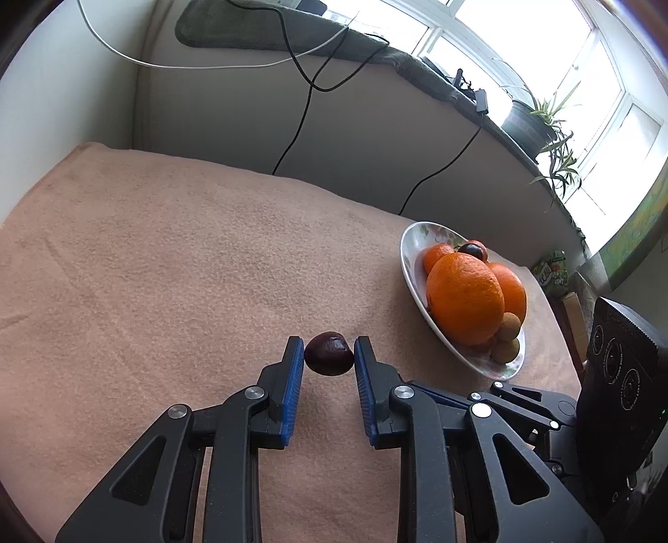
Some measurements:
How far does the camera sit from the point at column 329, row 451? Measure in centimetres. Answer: 11.7cm
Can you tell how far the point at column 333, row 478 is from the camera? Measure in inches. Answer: 4.2in
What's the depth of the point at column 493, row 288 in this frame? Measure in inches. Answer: 6.1in
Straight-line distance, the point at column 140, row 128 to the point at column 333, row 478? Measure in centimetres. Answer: 49.1cm
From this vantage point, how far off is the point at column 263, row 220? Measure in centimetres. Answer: 20.3cm
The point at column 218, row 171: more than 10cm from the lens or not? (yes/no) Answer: yes
